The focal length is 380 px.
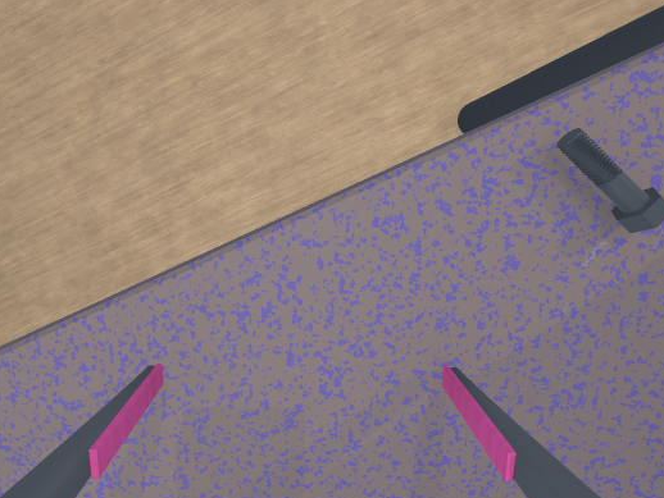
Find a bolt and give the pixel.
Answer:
[615,184]

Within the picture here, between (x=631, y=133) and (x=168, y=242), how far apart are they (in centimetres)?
109.6

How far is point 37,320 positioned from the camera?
1.091 metres

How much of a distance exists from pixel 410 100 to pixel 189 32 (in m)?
0.618

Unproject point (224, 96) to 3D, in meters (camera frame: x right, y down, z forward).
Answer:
(-0.294, -0.416, 0.993)

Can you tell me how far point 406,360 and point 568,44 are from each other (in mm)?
1182

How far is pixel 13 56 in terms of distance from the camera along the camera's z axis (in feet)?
3.120

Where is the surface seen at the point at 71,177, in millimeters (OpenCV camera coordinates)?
(-750, -206, 1016)

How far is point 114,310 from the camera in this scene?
13.5cm

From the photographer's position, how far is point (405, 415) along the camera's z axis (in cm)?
14.7

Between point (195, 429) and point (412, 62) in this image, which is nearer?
point (195, 429)

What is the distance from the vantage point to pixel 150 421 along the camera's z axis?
0.144 meters

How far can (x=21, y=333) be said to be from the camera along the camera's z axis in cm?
109.7

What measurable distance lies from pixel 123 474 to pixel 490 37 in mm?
1167

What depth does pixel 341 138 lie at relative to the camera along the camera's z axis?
3.368 ft

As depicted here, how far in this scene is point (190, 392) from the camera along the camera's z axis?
0.466 ft
